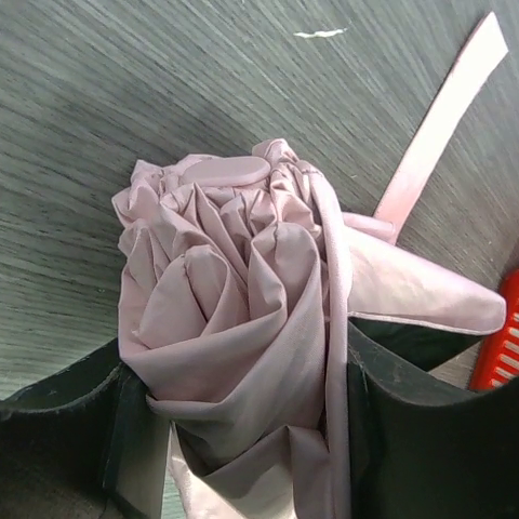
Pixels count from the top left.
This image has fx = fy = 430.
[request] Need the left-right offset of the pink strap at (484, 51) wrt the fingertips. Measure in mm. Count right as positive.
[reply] 123
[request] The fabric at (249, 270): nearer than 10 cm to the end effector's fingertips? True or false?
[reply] True
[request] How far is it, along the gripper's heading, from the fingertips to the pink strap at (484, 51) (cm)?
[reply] 13.8
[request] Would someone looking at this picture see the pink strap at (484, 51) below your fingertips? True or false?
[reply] False
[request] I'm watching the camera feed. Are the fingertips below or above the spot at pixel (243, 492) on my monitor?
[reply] Above
